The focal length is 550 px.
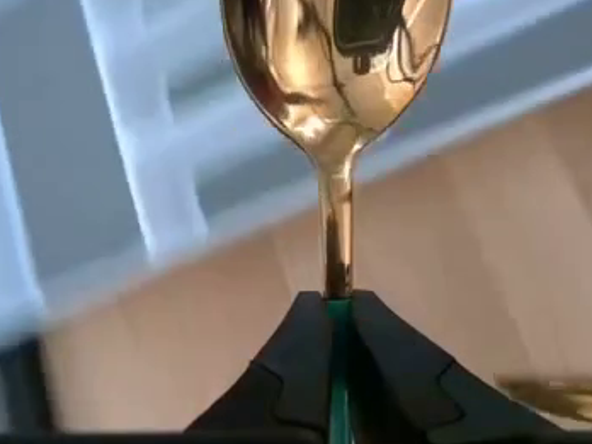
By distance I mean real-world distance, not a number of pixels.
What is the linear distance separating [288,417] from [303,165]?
227 mm

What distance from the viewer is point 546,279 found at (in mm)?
242

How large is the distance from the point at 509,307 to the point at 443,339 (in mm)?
33

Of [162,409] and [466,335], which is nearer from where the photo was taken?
[466,335]

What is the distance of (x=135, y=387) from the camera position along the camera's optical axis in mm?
301

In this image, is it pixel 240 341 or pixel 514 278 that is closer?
pixel 514 278

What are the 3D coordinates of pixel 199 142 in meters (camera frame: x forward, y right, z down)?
(0.279, -0.049, -0.040)

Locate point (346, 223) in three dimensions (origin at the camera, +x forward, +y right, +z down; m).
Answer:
(0.103, 0.009, 0.000)

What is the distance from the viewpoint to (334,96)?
0.099m

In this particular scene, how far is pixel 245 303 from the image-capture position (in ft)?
0.939

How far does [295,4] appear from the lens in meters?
0.095

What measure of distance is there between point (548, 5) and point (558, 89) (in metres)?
0.039

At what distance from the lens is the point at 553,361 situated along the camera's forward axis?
0.778 ft

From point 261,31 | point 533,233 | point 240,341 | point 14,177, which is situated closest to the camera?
point 261,31

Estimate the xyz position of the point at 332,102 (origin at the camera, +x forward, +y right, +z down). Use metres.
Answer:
(0.100, 0.007, -0.022)

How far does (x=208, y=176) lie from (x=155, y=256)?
6.1 cm

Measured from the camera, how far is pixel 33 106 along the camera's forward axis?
34.1cm

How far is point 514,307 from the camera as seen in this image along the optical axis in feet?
0.804

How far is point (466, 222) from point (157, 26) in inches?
7.36

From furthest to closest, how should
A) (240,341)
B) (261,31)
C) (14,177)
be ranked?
(14,177)
(240,341)
(261,31)

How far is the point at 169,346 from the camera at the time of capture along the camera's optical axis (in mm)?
298

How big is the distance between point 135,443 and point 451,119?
0.815 ft
